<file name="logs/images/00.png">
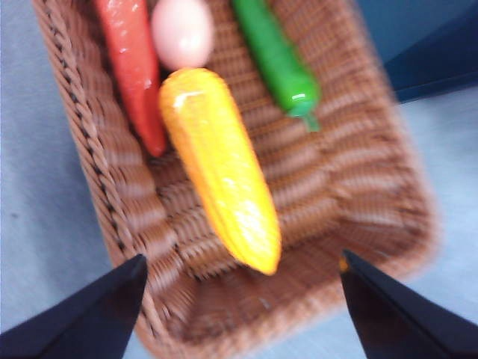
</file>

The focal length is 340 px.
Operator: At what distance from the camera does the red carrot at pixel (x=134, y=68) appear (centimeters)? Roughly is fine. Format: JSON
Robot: {"value_cm": 22}
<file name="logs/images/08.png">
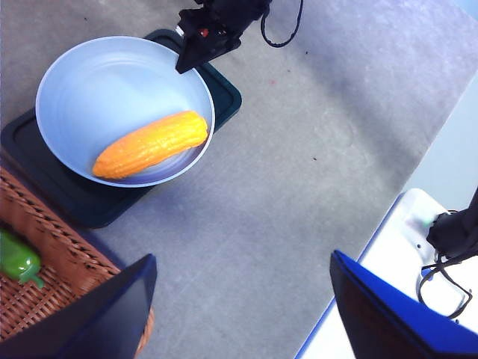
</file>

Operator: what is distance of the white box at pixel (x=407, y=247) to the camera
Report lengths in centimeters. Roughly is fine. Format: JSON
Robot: {"value_cm": 48}
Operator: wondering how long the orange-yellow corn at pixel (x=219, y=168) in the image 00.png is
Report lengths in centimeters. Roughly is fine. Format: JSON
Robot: {"value_cm": 14}
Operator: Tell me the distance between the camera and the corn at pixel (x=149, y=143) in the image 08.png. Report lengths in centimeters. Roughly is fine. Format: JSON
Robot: {"value_cm": 39}
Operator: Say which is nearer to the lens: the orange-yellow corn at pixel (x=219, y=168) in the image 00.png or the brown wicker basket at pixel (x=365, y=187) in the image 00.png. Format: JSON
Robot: {"value": "orange-yellow corn"}
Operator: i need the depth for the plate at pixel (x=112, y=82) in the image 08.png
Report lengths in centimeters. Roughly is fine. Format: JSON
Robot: {"value_cm": 45}
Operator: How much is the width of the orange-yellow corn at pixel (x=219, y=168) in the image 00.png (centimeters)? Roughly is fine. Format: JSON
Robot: {"value_cm": 4}
